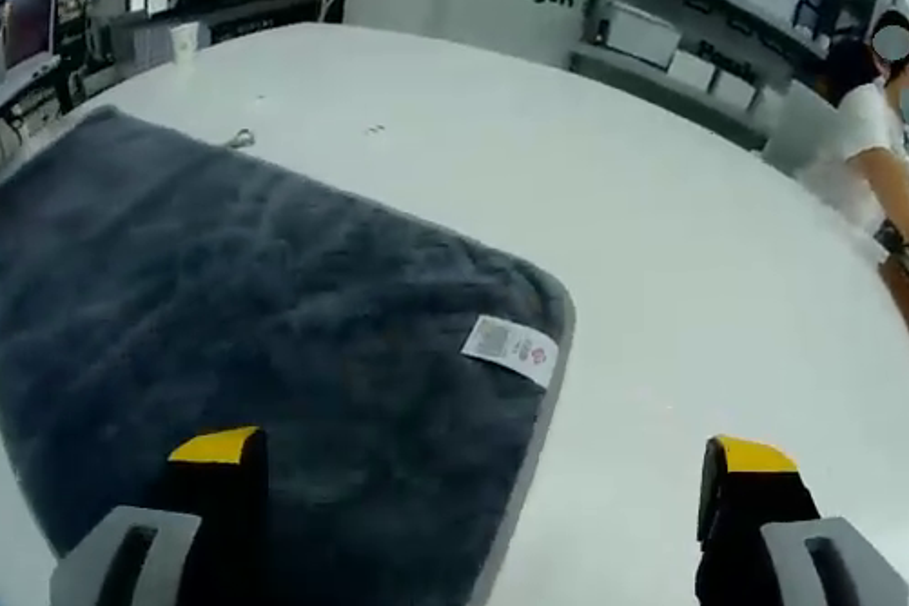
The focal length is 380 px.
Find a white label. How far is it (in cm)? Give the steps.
Pixel: (507, 343)
Endpoints: (473, 330), (553, 364)
Size in pixels = √((553 − 473)² + (364 − 330)²) = 87 px
Actual size ≈ 4.9 cm
Distance = focal length × actual size ÷ size in pixels = 380 × 4.9 ÷ 87 = 21.4 cm
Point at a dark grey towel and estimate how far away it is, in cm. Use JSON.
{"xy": [175, 289], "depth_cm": 18.9}
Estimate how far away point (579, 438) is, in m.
0.181
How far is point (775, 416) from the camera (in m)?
0.201
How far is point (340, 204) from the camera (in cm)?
27.5
